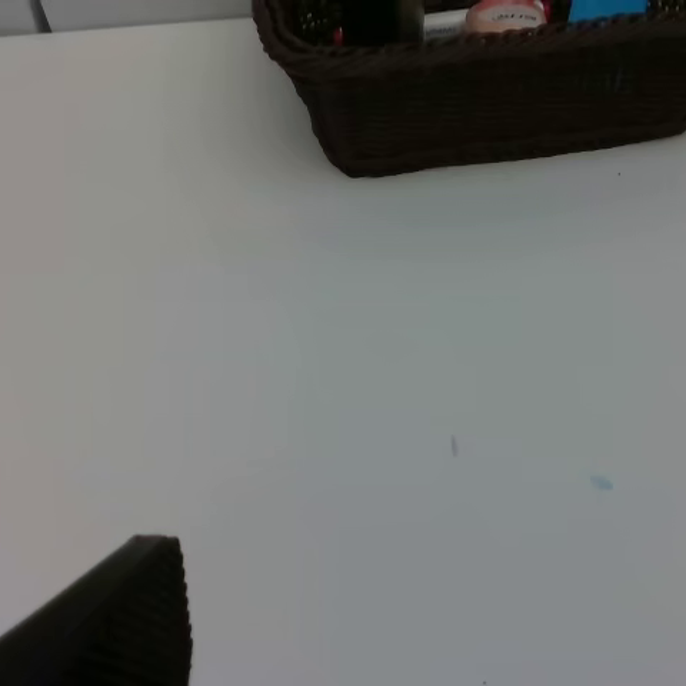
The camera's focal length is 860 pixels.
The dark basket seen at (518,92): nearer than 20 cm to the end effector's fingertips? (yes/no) No.
